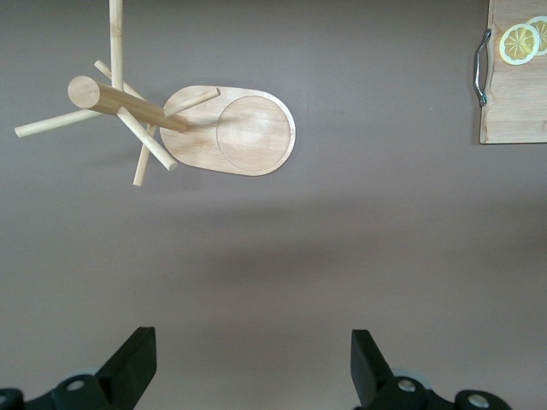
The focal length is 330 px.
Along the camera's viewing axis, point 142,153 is 388 mm out.
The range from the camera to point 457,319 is 606 mm.
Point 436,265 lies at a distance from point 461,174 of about 164 mm.
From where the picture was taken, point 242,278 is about 584 mm away.
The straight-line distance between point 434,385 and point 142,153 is 658 mm.
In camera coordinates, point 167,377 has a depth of 613 mm.
